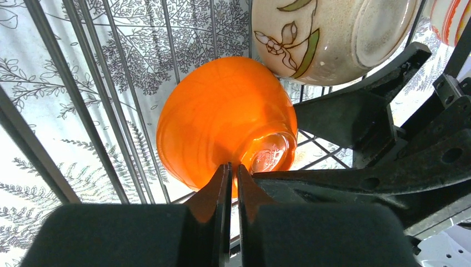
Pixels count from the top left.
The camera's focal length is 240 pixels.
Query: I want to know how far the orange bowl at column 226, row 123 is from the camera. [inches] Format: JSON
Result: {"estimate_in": 5.8}
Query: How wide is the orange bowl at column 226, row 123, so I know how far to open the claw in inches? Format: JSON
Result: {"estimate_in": 3.8}
